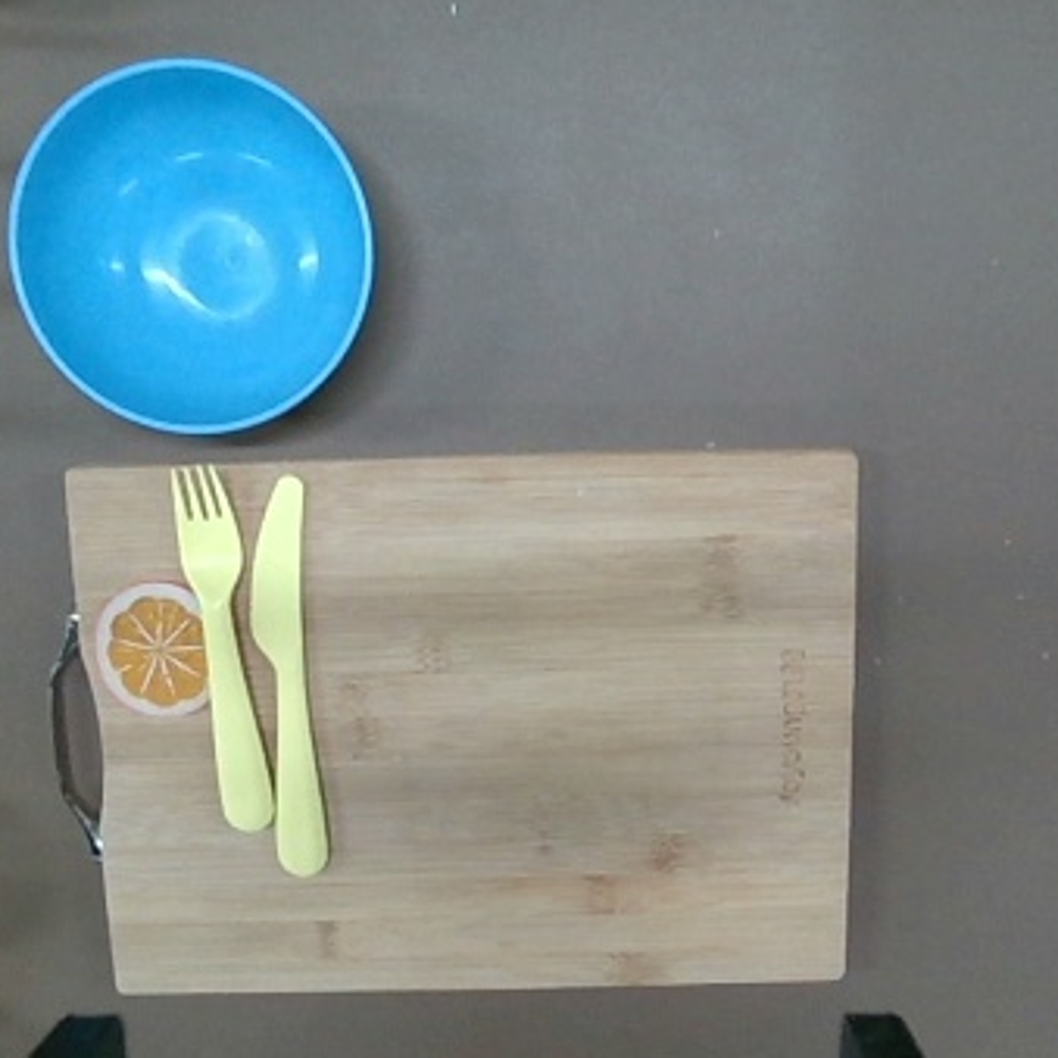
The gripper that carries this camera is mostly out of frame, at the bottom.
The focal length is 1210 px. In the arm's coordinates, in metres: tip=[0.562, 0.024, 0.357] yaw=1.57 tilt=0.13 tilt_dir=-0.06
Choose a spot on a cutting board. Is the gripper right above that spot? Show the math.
Cutting board: pixel (585, 656)
Going straight down, the gripper lands at: (543, 556)
Error right in the image ≈ 0.017 m
Error up in the image ≈ -0.044 m
Image right, in the arm's axes = (cos(yaw), sin(yaw)) = (cos(1.57), sin(1.57)) = (0.001, 1.000)
Image up, in the arm's axes = (-sin(yaw), cos(yaw)) = (-1.000, 0.001)
Move = error right × image right + error up × image up = 0.017 × (0.001, 1.000) + (-0.044) × (-1.000, 0.001) = (0.044, 0.017) m
Target = tip + move = (0.562, 0.024) + (0.044, 0.017) = (0.606, 0.041) m
Length of the move = √(0.044² + 0.017²) = 0.047 m
Lined up (within 0.02 m)? 0.047 ≥ 0.02, so no
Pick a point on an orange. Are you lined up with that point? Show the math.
Orange: pixel (148, 631)
Going straight down, the gripper lands at: (543, 556)
Error right in the image ≈ -0.167 m
Error up in the image ≈ -0.028 m
Image right, in the arm's axes = (cos(yaw), sin(yaw)) = (cos(1.57), sin(1.57)) = (0.001, 1.000)
Image up, in the arm's axes = (-sin(yaw), cos(yaw)) = (-1.000, 0.001)
Move = error right × image right + error up × image up = -0.167 × (0.001, 1.000) + (-0.028) × (-1.000, 0.001) = (0.028, -0.167) m
Target = tip + move = (0.562, 0.024) + (0.028, -0.167) = (0.590, -0.143) m
Length of the move = √(0.028² + (-0.167)²) = 0.169 m
Lined up (within 0.02 m)? 0.169 ≥ 0.02, so no
